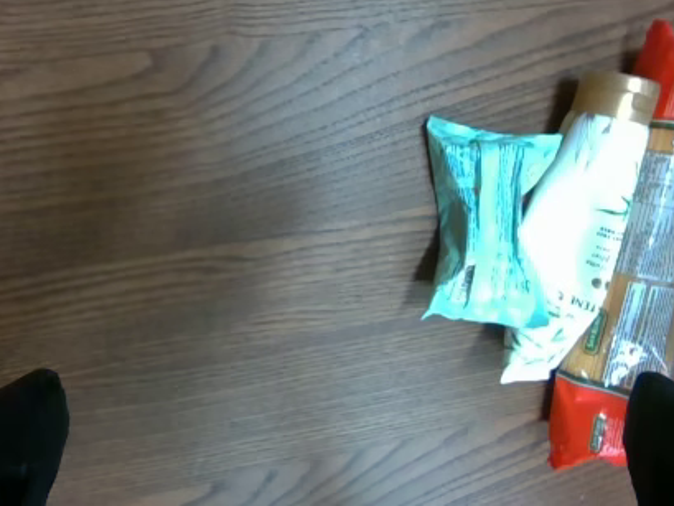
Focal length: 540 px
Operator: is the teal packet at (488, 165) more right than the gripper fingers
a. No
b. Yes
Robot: b
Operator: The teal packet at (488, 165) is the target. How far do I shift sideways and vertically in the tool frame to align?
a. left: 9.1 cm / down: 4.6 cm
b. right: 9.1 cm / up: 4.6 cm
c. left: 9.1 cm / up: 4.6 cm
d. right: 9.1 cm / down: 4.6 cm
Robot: d
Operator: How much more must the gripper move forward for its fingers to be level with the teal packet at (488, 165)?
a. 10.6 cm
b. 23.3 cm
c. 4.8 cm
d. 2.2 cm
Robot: b
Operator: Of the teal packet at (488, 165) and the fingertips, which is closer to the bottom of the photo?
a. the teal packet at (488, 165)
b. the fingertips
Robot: b
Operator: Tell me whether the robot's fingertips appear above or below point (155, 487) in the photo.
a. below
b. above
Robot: b
